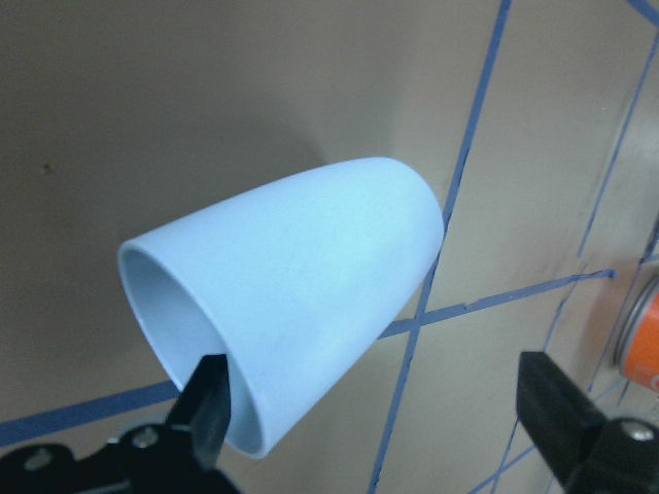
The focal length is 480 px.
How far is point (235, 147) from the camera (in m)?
0.17
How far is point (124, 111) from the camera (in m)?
0.14
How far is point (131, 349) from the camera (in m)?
0.17
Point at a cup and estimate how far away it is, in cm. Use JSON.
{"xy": [308, 309], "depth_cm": 14.3}
